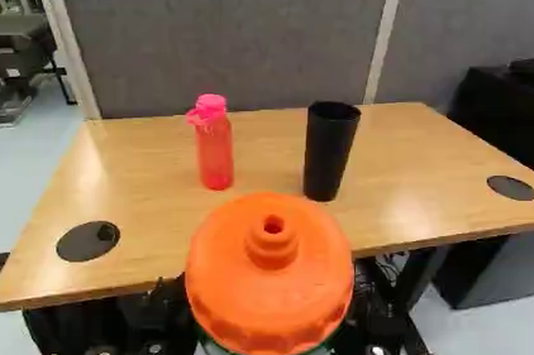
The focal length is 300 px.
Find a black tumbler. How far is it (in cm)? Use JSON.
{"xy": [332, 152], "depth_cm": 51.2}
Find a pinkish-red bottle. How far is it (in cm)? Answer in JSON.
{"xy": [215, 152], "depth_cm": 55.9}
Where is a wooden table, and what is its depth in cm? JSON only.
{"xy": [142, 209], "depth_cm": 55.5}
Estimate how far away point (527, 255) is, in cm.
100.8
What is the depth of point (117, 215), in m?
0.537
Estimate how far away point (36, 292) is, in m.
0.408
